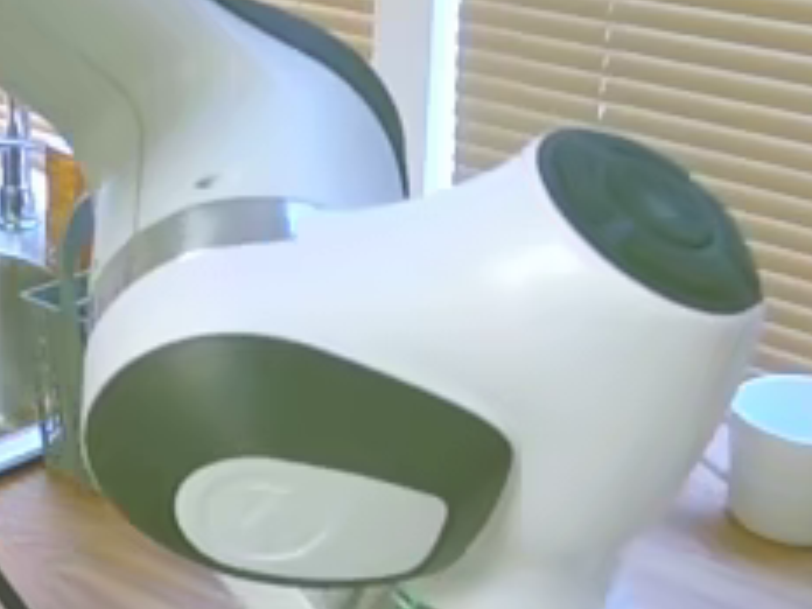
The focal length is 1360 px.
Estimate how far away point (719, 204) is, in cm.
35.7
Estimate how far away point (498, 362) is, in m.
0.336
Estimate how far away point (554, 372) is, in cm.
33.6
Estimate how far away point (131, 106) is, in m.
0.398
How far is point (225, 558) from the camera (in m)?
0.358
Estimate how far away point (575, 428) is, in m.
0.347
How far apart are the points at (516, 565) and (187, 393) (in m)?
0.117
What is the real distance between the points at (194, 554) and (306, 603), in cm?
15.4
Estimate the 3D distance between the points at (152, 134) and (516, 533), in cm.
15.4
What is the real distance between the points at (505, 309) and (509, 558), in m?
0.085
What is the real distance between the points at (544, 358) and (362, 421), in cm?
4.8
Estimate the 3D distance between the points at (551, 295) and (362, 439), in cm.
5.7
